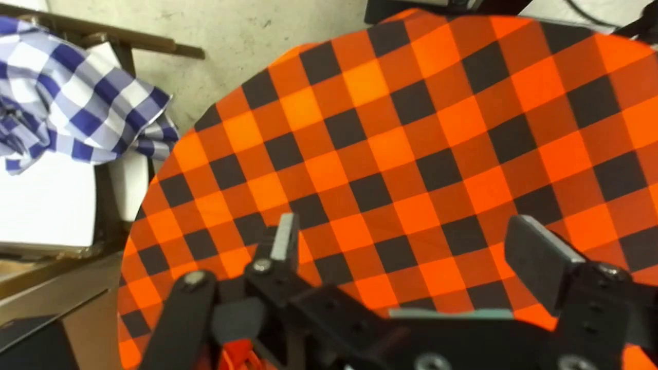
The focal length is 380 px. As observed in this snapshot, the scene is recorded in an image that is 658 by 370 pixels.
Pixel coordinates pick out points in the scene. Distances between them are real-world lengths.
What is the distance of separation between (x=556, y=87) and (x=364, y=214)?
256 millimetres

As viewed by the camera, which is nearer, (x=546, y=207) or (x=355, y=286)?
(x=546, y=207)

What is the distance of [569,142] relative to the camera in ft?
1.33

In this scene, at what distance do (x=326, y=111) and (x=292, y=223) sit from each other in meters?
0.34

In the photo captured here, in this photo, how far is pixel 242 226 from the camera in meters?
0.53

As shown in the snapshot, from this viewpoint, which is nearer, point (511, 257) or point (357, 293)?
point (511, 257)

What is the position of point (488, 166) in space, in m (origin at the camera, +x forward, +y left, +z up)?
(0.432, -0.180, 0.023)

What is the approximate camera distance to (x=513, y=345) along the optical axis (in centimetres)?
8.7

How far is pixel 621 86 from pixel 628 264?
0.628ft

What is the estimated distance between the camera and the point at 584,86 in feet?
1.29

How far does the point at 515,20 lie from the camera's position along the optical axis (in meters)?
0.41

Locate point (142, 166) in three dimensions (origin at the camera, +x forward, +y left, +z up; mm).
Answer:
(893, 447, 47)

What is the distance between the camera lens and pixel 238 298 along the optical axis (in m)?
0.11

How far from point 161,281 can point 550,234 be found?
0.58 meters

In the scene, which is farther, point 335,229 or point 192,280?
point 335,229

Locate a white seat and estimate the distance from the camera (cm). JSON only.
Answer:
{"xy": [47, 200], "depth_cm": 86.1}

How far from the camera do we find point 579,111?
0.40 m

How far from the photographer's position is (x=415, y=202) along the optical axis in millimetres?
461
